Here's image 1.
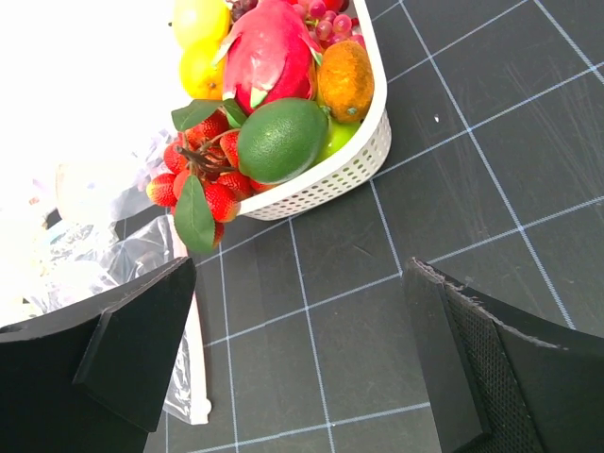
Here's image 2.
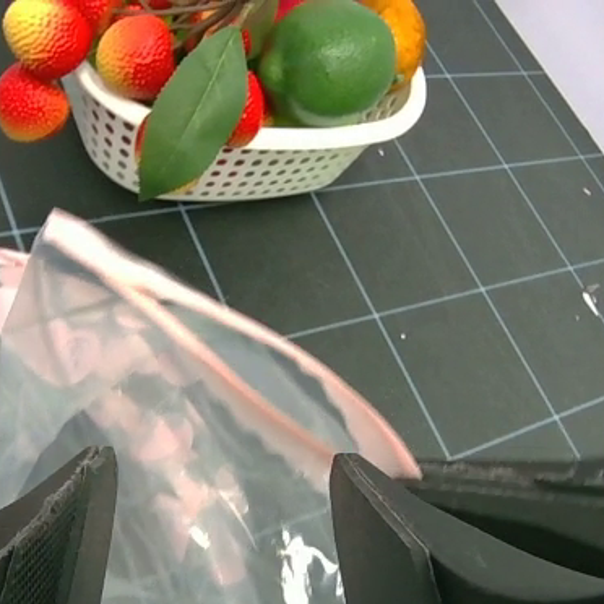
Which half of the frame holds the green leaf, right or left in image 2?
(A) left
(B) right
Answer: A
